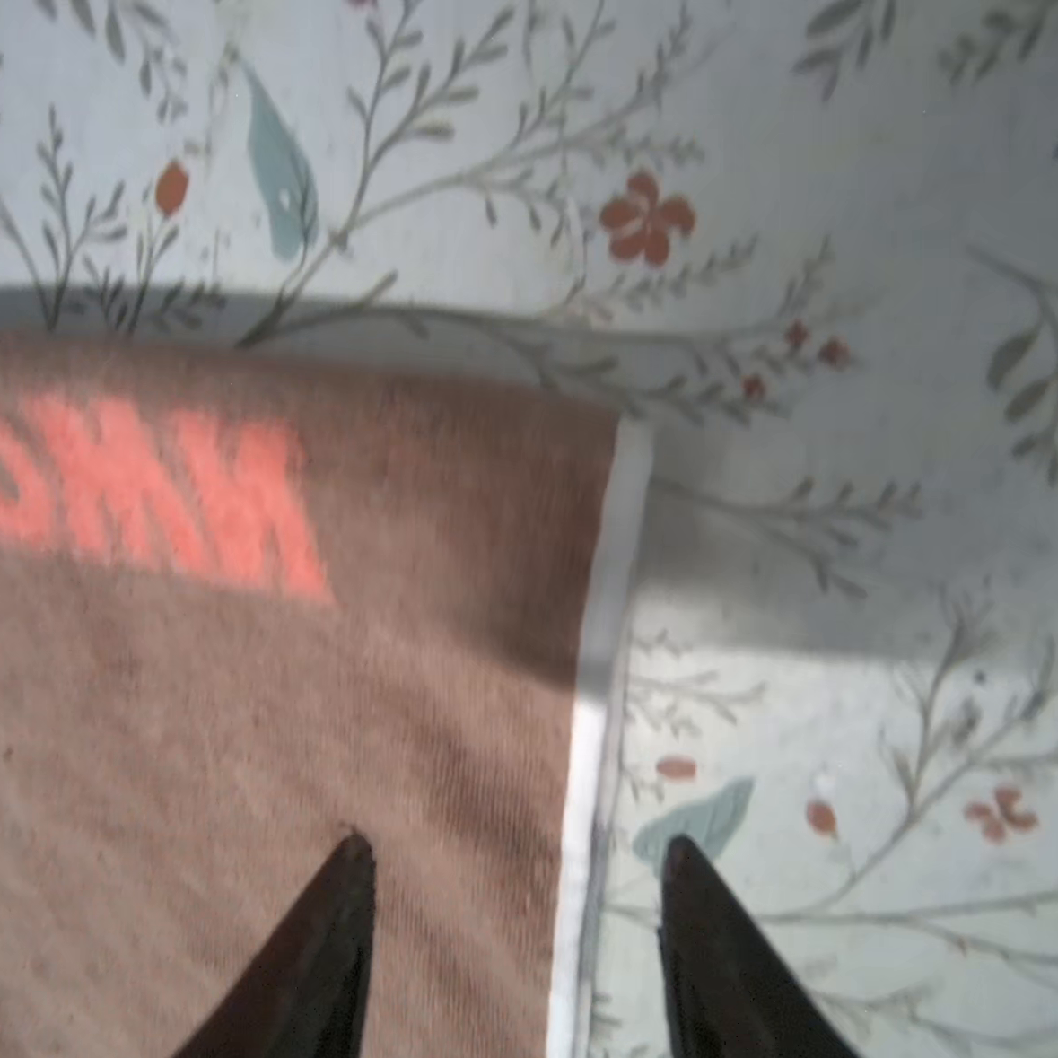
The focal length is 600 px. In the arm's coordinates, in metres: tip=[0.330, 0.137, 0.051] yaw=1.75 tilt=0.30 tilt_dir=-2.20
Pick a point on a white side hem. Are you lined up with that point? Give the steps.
White side hem: at (588, 792)
Spot straight below the gripper: (547, 739)
Error right in the image ≈ 0.009 m
Error up in the image ≈ -0.013 m
Image right, in the arm's axes = (cos(yaw), sin(yaw)) = (cos(1.75), sin(1.75)) = (-0.178, 0.984)
Image up, in the arm's axes = (-sin(yaw), cos(yaw)) = (-0.984, -0.178)
Move = error right × image right + error up × image up = 0.009 × (-0.178, 0.984) + (-0.013) × (-0.984, -0.178) = (0.011, 0.011) m
New position = tip + move = (0.330, 0.137) + (0.011, 0.011) = (0.341, 0.148) m
Distance to move = √(0.011² + 0.011²) = 0.016 m
Lined up (within 0.02 m)? 0.016 < 0.02, so yes
